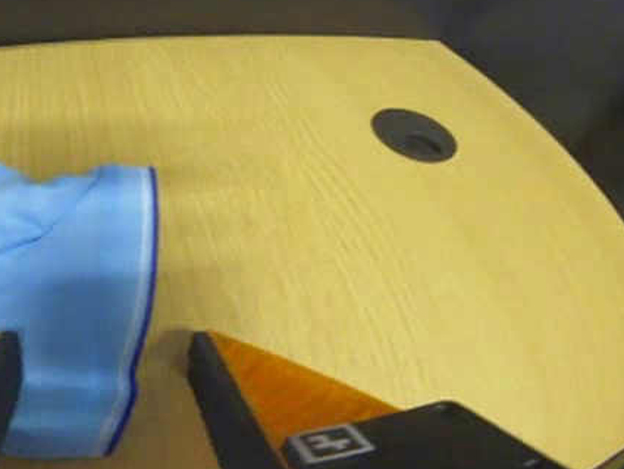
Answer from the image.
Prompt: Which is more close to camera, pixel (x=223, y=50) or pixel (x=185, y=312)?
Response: pixel (x=185, y=312)

